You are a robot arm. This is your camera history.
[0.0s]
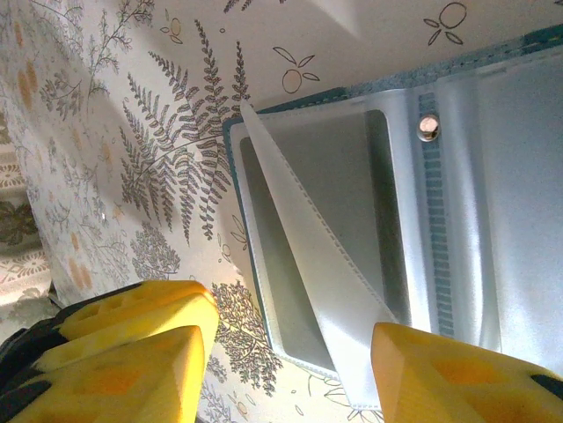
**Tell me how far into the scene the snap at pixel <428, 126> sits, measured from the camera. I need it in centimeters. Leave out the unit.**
8.2

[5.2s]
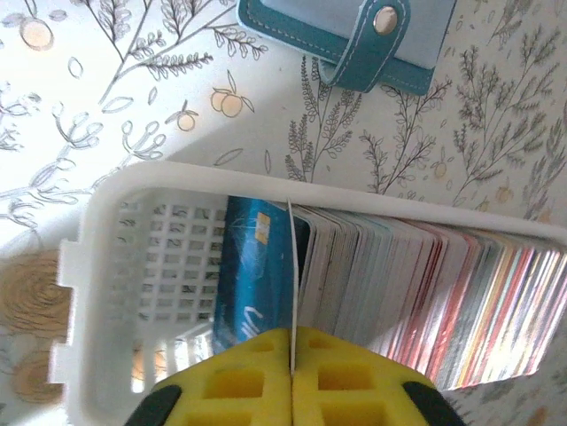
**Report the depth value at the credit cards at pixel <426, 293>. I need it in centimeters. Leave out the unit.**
14.8

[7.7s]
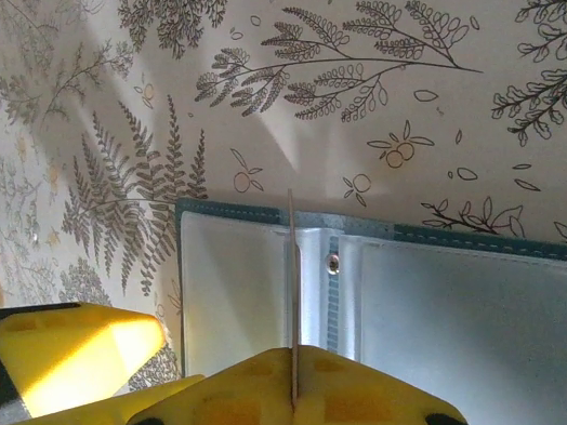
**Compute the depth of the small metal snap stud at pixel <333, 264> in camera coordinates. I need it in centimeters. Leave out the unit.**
12.7

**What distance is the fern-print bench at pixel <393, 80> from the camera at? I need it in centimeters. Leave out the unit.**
11.7

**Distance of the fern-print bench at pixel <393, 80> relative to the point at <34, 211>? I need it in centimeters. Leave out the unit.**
28.7

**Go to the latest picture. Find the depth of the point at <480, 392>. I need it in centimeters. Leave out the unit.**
10.1

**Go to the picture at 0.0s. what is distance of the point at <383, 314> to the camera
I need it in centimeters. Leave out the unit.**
9.4

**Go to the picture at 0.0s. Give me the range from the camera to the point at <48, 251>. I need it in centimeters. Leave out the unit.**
46.6

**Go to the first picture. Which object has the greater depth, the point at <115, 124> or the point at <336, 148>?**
point at <115, 124>

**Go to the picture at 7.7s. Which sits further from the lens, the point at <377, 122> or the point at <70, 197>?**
point at <70, 197>

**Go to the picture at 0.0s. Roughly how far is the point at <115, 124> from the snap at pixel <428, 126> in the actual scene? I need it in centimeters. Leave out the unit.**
20.3

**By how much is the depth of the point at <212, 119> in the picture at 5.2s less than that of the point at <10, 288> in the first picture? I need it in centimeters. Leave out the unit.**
37.6

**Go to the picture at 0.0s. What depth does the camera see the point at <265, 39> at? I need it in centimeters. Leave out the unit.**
12.0

